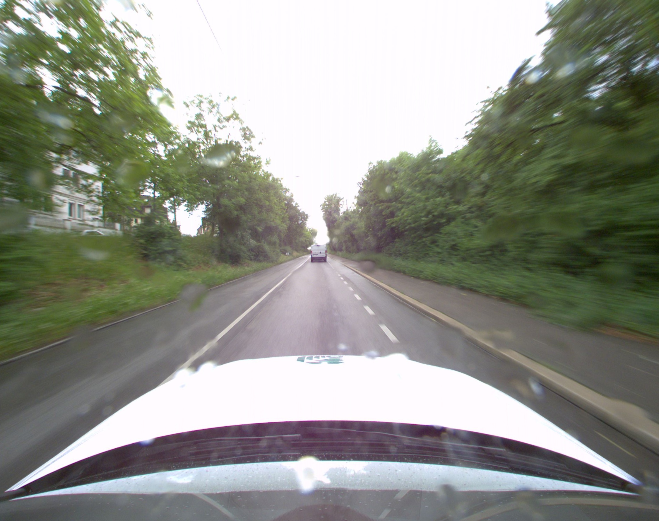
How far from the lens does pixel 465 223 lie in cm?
1133

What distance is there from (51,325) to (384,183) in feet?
50.7

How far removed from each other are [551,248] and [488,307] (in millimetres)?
1938

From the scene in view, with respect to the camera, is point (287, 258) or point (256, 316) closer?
point (256, 316)

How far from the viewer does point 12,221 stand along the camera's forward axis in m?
5.22

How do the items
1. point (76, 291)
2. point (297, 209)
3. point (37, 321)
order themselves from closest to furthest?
point (37, 321) < point (76, 291) < point (297, 209)

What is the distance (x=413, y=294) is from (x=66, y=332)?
8.48m

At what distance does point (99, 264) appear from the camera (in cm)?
1045

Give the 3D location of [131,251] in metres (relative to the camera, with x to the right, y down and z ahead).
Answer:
(-9.72, -0.46, 13.43)

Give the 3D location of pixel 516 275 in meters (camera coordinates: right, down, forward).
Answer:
(4.40, 0.34, 6.96)

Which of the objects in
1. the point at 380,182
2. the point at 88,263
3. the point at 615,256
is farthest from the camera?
the point at 380,182

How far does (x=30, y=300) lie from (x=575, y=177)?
1294 cm

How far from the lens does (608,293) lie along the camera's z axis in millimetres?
5029

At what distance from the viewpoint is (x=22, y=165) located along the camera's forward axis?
5.55 meters

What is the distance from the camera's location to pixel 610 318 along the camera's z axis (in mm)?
4616

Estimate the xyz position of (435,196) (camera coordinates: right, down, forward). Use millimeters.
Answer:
(4685, -2834, 12812)

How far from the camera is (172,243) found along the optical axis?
15126 millimetres

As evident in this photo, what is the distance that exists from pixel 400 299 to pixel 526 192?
13.6 ft

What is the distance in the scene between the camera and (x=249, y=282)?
49.5 feet

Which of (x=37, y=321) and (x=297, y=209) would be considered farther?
(x=297, y=209)

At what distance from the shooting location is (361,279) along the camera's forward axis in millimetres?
14015

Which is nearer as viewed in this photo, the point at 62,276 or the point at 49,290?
the point at 49,290

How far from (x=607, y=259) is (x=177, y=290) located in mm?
12118
